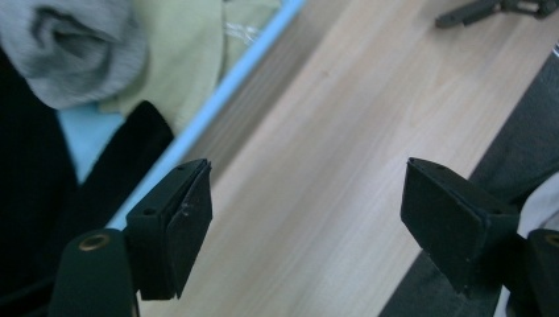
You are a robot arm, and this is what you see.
What's the camera's distance to the sock at pixel column 73, row 53?
About 16.4 cm.
How big is the depth gap between point column 468, row 106 and point column 429, row 234?
Close to 15.6 cm.
What distance is the pale yellow-green cloth at pixel column 178, row 60 from the camera at?
18.4 cm from the camera.
How far off is point column 87, row 138 from whoever took this picture?
Somewhere near 18.2 cm.
Tell me the distance between the dark cloth at pixel column 132, row 144 and the sock at pixel column 73, row 53.
My estimate is 6.1 cm.
For point column 305, row 283 and the dark cloth at pixel column 132, row 144, how much farther from the camera is the first?
Close to 3.6 cm.
Say the depth of point column 232, row 37.
17.3 cm or so.
How far does the camera sit from point column 521, row 122?
Depth: 34.3 cm.
